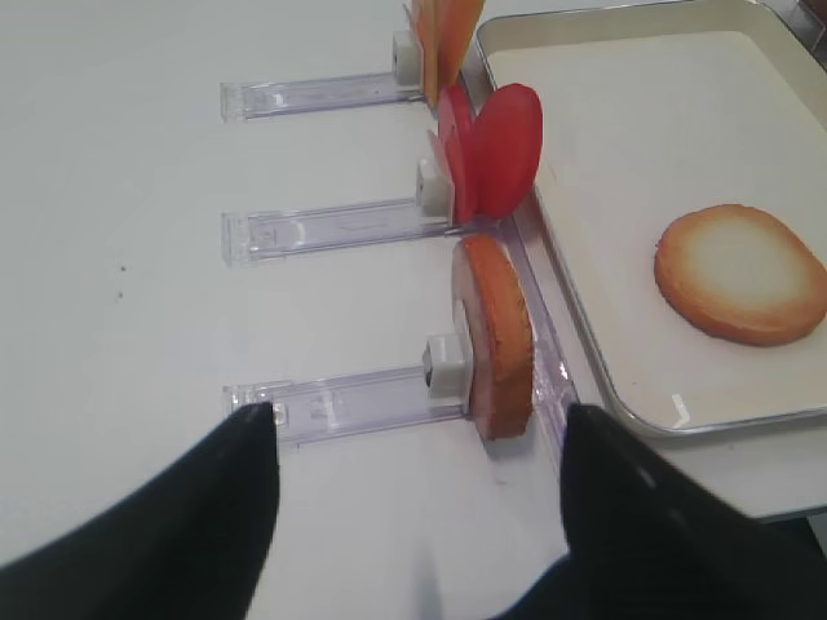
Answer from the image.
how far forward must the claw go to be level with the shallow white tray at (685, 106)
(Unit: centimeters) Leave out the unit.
39.7
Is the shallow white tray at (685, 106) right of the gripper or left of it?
right
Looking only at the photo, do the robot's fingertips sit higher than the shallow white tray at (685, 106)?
no
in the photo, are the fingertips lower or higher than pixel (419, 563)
higher
